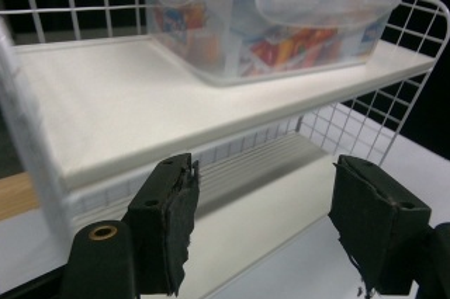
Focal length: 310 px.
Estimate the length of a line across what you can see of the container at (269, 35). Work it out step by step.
Physical span ≈ 18.6 cm
Edges: (161, 42), (376, 42)
Span in pixels = 376 − 161 = 215 px
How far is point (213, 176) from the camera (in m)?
0.406
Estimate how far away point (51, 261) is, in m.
0.297
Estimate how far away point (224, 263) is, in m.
0.310
